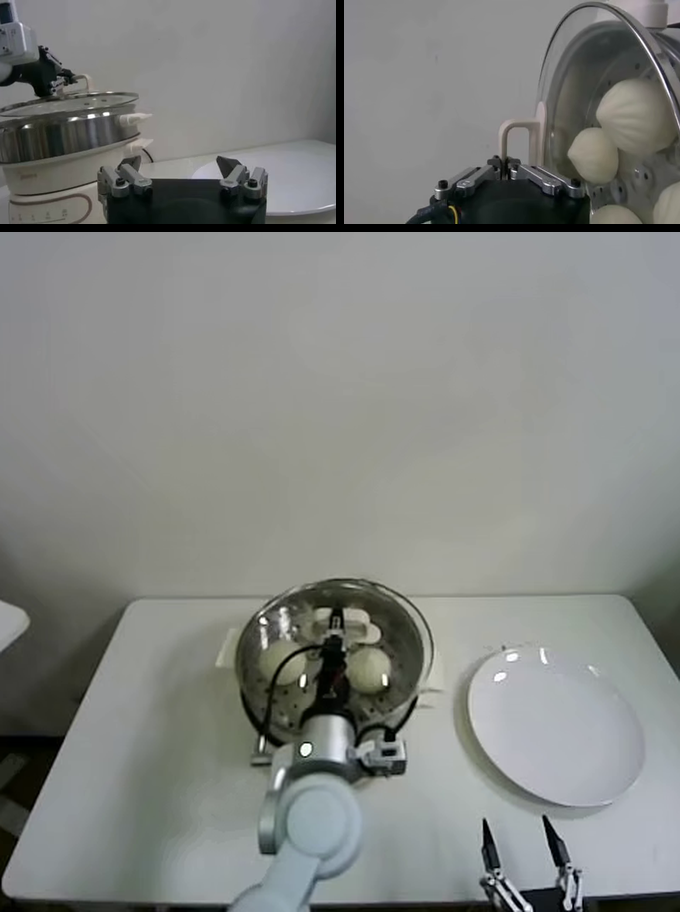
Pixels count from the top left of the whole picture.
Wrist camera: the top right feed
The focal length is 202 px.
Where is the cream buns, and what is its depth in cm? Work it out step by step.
Position in the image: (637, 115)
Edge pixels: (619, 82), (654, 153)
Apparent size = sqrt((654 - 619)^2 + (153 - 82)^2) = 79 px
Physical size: about 7.6 cm
Depth = focal length * physical size / apparent size = 202 * 7.6 / 79 = 19.4 cm
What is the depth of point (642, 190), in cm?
22.0
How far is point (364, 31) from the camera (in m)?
0.513
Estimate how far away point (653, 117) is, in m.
0.173
